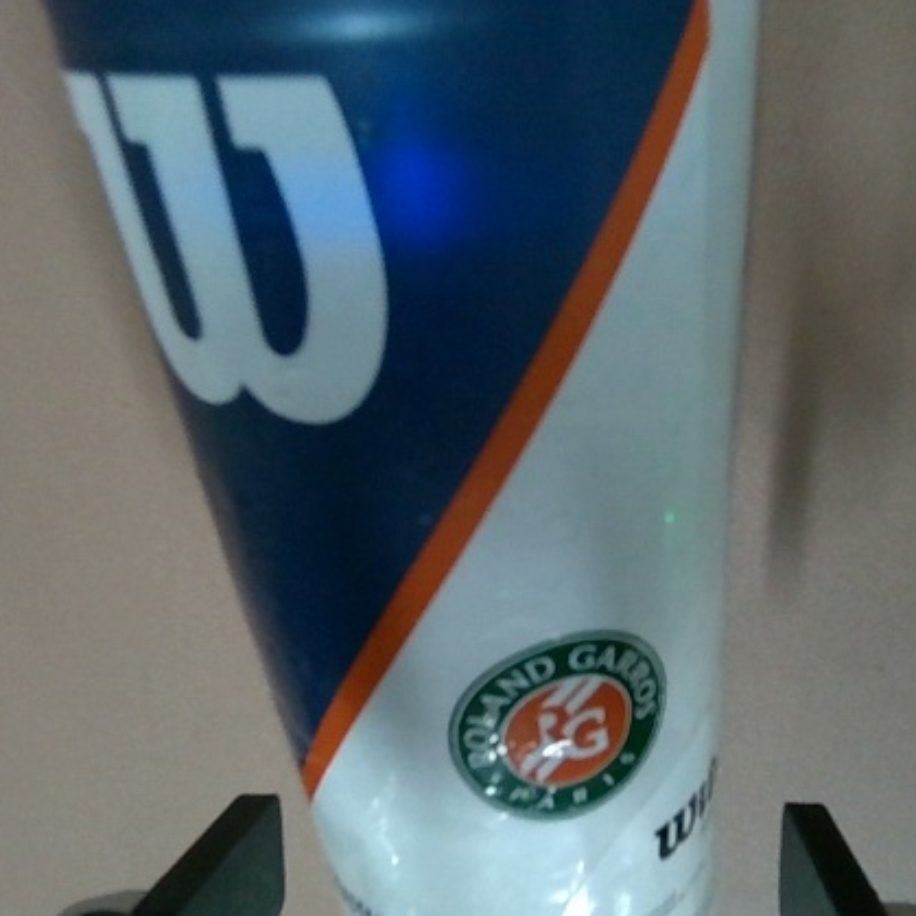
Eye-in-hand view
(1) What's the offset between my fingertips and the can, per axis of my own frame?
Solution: You'd move 0.2 cm to the left, 9.5 cm up and 8.7 cm back.
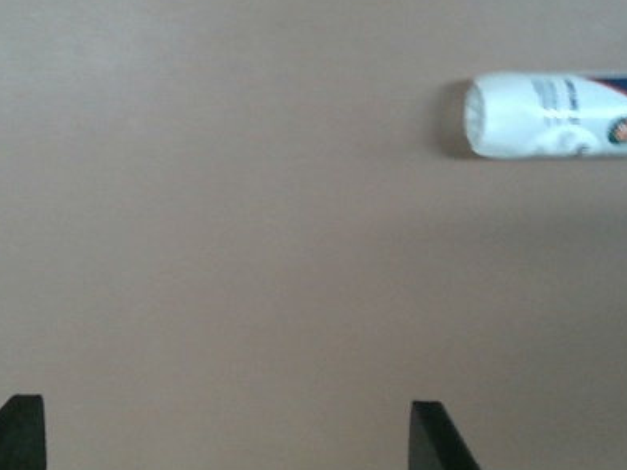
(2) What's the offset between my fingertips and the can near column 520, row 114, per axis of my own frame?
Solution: You'd move 22.2 cm to the right, 10.4 cm up and 36.6 cm forward.
